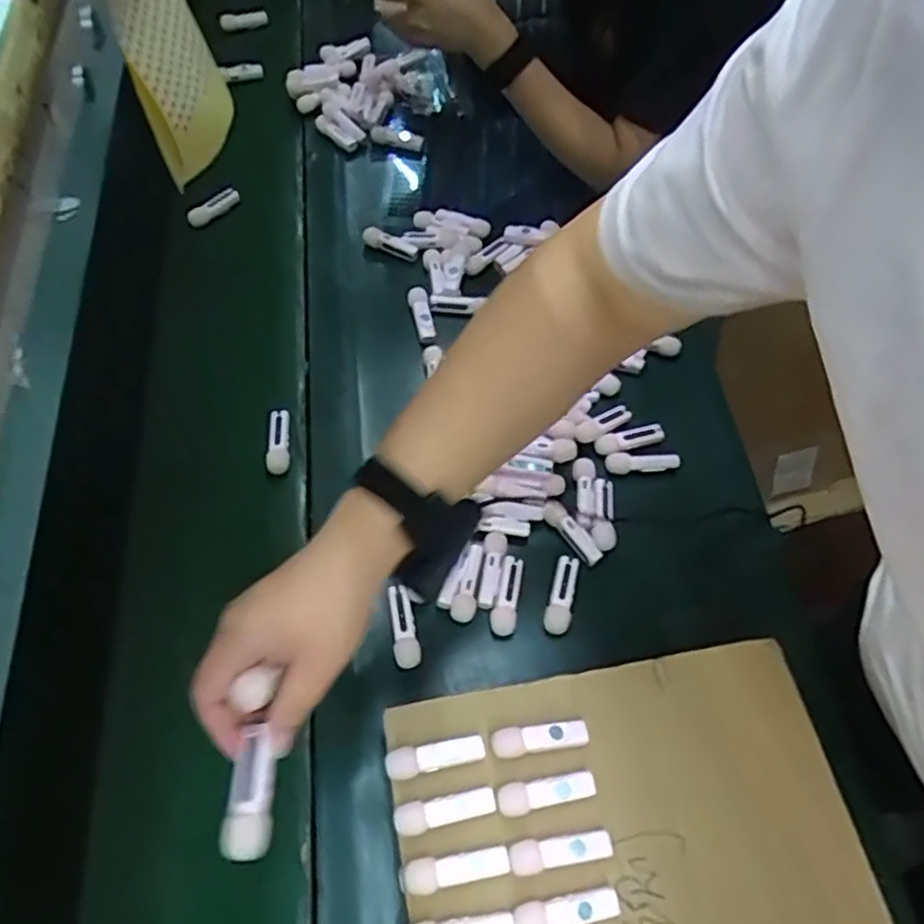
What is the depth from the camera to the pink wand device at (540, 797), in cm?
46.4
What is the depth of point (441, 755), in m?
0.466
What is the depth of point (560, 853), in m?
0.442
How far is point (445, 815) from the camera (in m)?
0.451
